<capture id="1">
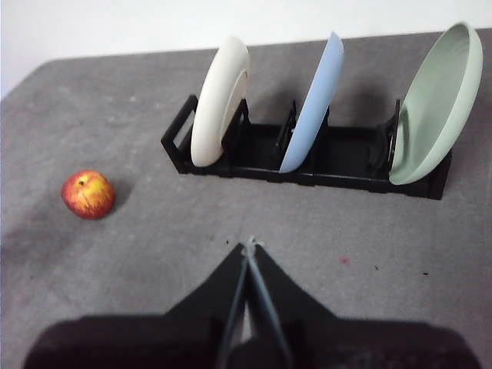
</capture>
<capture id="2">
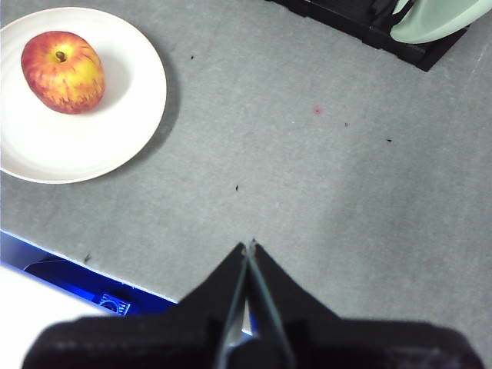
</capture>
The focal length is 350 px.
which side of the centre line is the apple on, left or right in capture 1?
Left.
